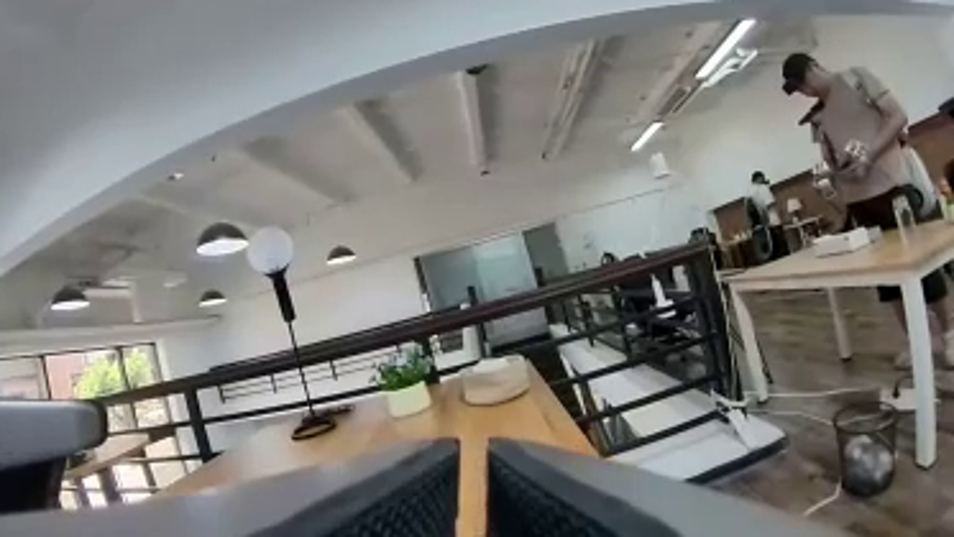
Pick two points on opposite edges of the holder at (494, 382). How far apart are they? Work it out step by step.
Physical size ≈ 18.3 cm
Edges: (461, 388), (527, 375)
Size in pixels = √((527 − 461)² + (388 − 375)²) = 67 px
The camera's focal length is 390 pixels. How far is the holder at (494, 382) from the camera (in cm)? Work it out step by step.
Distance from the camera = focal length × physical size / size in pixels = 390 × 18.3 / 67 = 106.5 cm
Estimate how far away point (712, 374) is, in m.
1.58
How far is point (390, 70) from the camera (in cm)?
175.6
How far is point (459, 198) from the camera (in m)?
7.09
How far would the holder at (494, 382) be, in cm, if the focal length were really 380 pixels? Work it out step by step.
Distance from the camera = focal length × physical size / size in pixels = 380 × 18.3 / 67 = 103.8 cm
